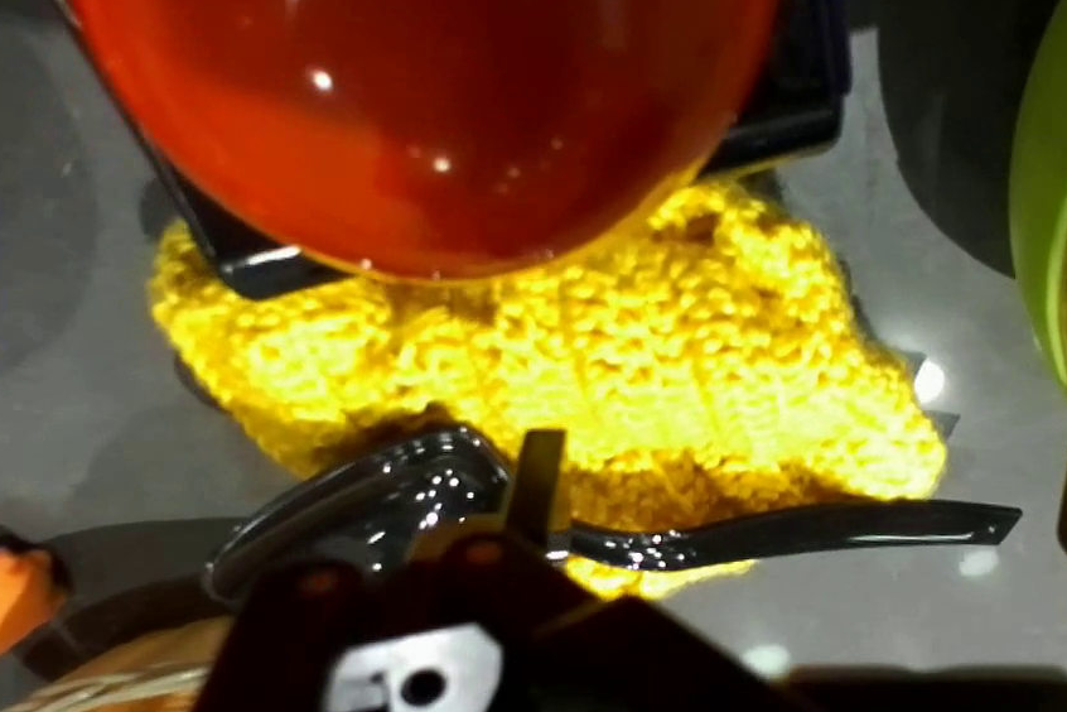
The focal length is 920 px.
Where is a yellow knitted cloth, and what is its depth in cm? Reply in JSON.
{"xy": [599, 357], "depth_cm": 19.8}
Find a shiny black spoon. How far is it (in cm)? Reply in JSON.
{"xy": [801, 533], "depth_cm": 26.6}
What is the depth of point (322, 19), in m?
0.104
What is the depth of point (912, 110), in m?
0.235
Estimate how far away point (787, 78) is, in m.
0.143
